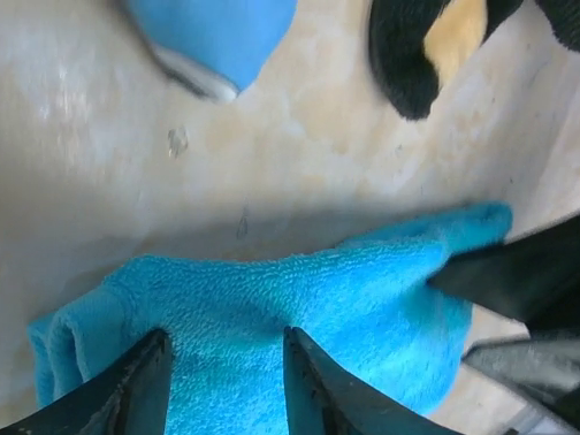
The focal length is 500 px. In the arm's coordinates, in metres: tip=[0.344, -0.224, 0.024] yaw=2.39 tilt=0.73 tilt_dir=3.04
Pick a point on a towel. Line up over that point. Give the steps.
Towel: pixel (349, 292)
Where the gripper would land: (220, 338)
Gap right in the image ≈ 0.057 m
Gap up in the image ≈ -0.003 m
Image right, in the arm's axes = (cos(yaw), sin(yaw)) = (cos(2.39), sin(2.39)) = (-0.731, 0.683)
Image up, in the arm's axes = (-sin(yaw), cos(yaw)) = (-0.683, -0.731)
Move = gap right × image right + gap up × image up = 0.057 × (-0.731, 0.683) + (-0.003) × (-0.683, -0.731) = (-0.040, 0.041) m
Goal = tip + move = (0.344, -0.224) + (-0.040, 0.041) = (0.304, -0.183) m
Distance to move = √((-0.040)² + 0.041²) = 0.057 m
Lined up to begin with (within 0.02 m)? 0.057 ≥ 0.02, so no
